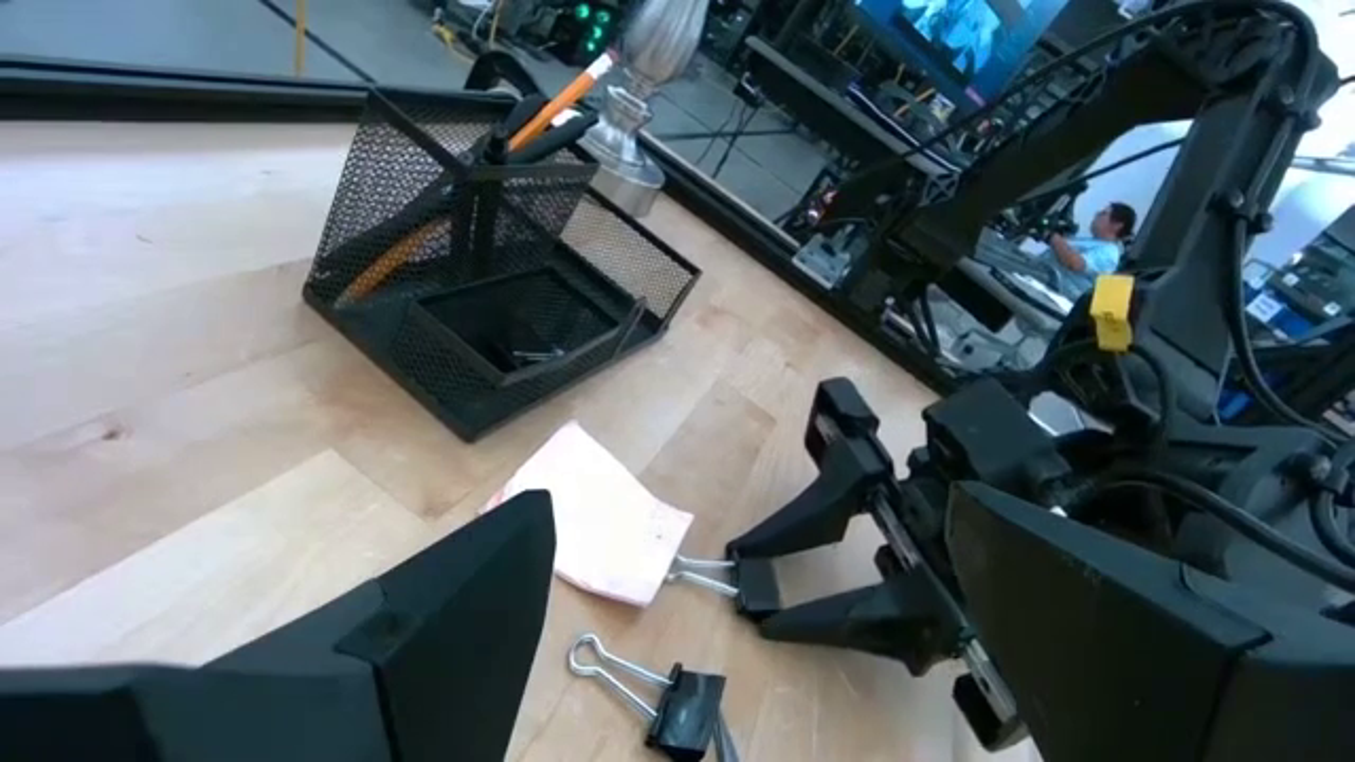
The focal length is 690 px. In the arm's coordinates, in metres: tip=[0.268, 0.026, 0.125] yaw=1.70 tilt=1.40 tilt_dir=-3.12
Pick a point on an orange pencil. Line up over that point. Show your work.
Orange pencil: at (555, 102)
Where the gripper would land: below the picture
Gap right in the picture ~ -0.073 m
Gap up in the picture ~ 0.270 m
Picture right, in the arm's axes = (cos(yaw), sin(yaw)) = (cos(1.70), sin(1.70)) = (-0.129, 0.992)
Picture up, in the arm's axes = (-sin(yaw), cos(yaw)) = (-0.992, -0.129)
Move = gap right * picture right + gap up * picture up = -0.073 * (-0.129, 0.992) + 0.270 * (-0.992, -0.129) = (-0.258, -0.107) m
Goal = tip + move = (0.268, 0.026) + (-0.258, -0.107) = (0.010, -0.081) m
Length of the move = sqrt((-0.258)**2 + (-0.107)**2) = 0.279 m
Already lined up (within 0.02 m)? 0.279 >= 0.02, so no
